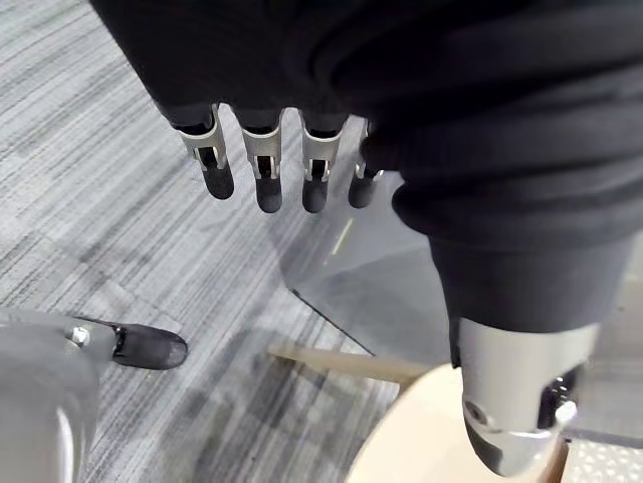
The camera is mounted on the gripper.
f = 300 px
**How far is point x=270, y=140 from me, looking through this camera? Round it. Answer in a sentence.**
Seen from the camera, point x=270, y=140 lies at a depth of 5 inches.

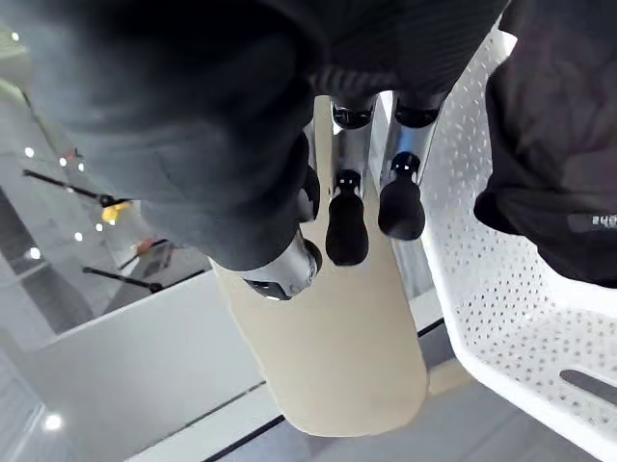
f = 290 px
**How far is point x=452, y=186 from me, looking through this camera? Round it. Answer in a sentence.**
Seen from the camera, point x=452, y=186 lies at a depth of 11 inches.

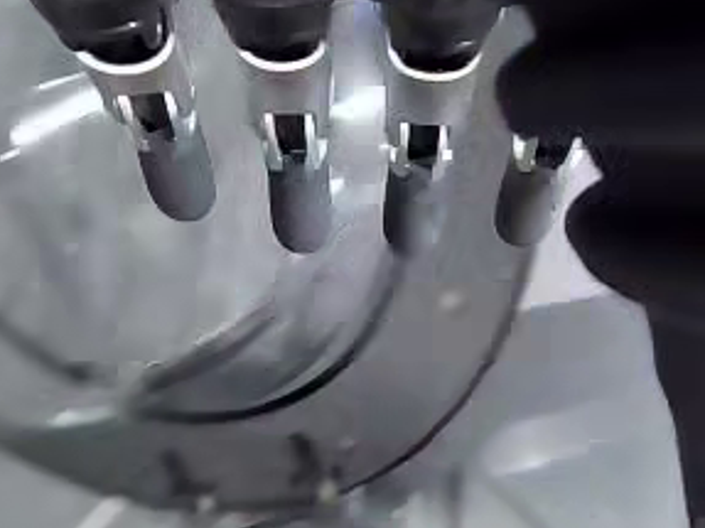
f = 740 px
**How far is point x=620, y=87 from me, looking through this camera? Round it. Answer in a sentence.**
Seen from the camera, point x=620, y=87 lies at a depth of 2 inches.

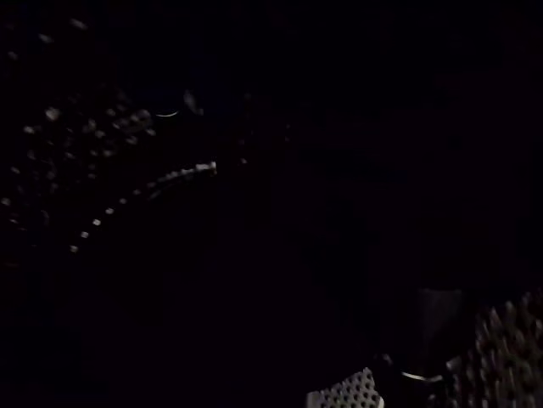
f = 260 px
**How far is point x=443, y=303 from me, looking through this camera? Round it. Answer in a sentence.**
Seen from the camera, point x=443, y=303 lies at a depth of 3 inches.

